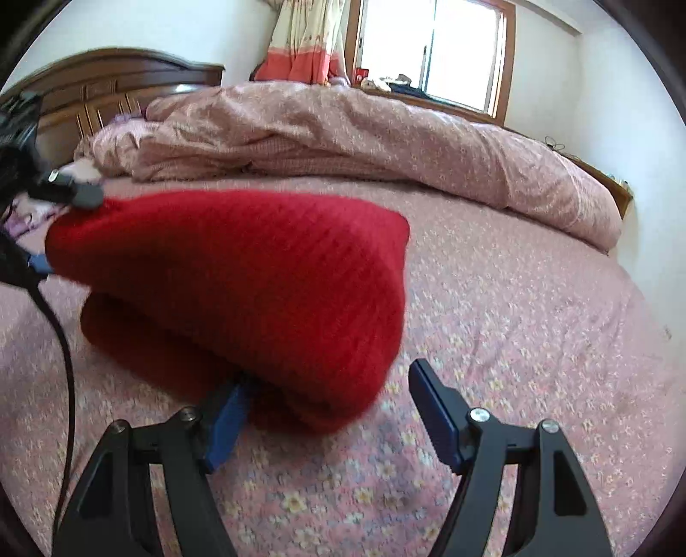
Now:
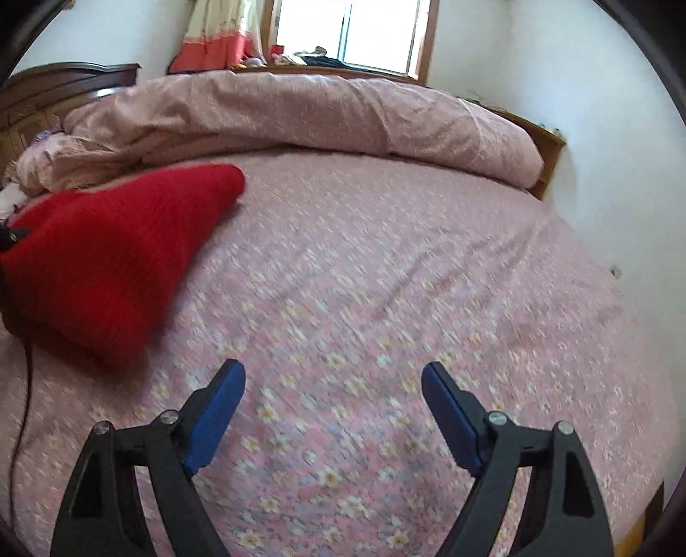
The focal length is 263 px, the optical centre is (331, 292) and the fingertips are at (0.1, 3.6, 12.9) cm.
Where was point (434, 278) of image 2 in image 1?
[575, 352]
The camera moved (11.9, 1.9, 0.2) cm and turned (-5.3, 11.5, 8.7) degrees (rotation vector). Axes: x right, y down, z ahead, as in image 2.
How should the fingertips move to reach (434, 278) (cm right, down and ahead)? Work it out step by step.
In image 1: (575, 352)
Lens distortion: too large to triangulate
Estimated depth ~ 21.5 cm
Right of the camera ~ 8.9 cm
Down from the camera ~ -1.2 cm
From the fingertips = (right, down, depth) - fingertips = (8.9, -1.2, 21.5) - (0.1, 3.6, 12.9) = (8.8, -4.8, 8.6) cm
Between the fingers? no
